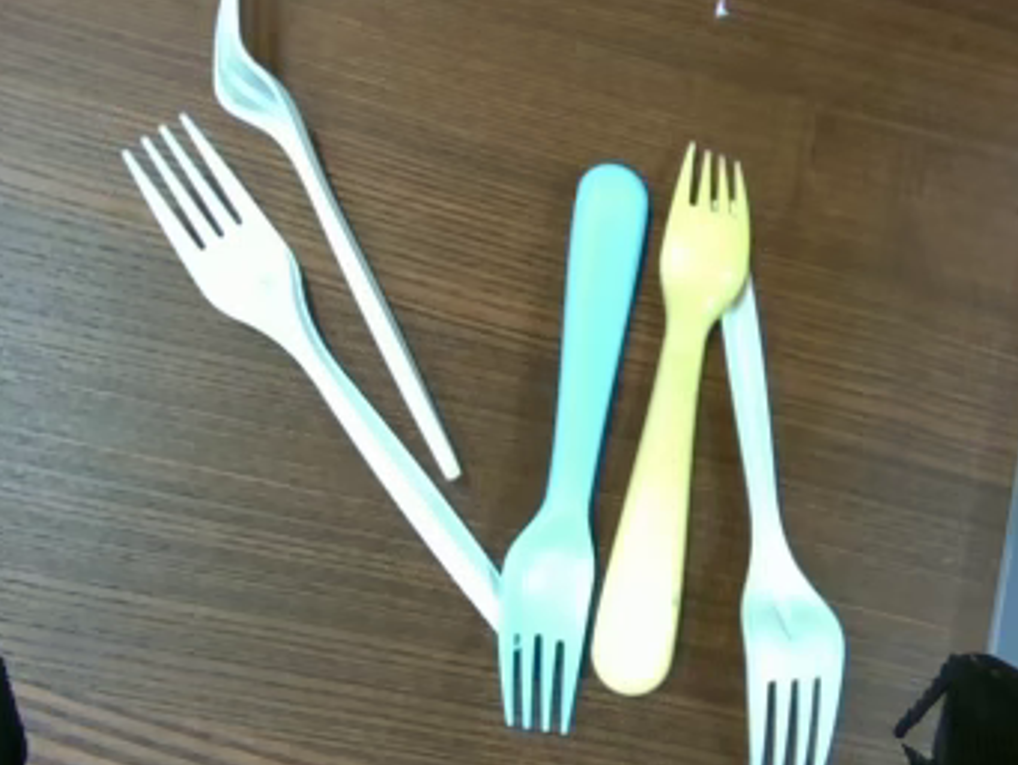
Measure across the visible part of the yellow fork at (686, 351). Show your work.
Real size: about 15.9 cm
Edge pixels: (619, 692), (725, 159)
Size in the image = sqrt((725 - 619)^2 + (692 - 159)^2) = 543 px
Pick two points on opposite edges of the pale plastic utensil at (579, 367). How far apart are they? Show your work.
Real size: about 16.0 cm
Edge pixels: (525, 728), (610, 164)
Size in the image = sqrt((610 - 525)^2 + (728 - 164)^2) = 570 px
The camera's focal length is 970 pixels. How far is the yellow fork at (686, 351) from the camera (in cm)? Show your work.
Distance = focal length * real size / size in the image = 970 * 15.9 / 543 = 28.4 cm
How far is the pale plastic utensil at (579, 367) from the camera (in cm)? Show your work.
Distance = focal length * real size / size in the image = 970 * 16.0 / 570 = 27.2 cm
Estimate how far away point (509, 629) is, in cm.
25.8
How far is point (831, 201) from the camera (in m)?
0.30
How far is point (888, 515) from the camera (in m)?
0.28
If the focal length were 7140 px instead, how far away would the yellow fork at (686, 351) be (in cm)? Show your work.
Distance = focal length * real size / size in the image = 7140 * 15.9 / 543 = 209.1 cm
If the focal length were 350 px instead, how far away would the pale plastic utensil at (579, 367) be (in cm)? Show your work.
Distance = focal length * real size / size in the image = 350 * 16.0 / 570 = 9.8 cm
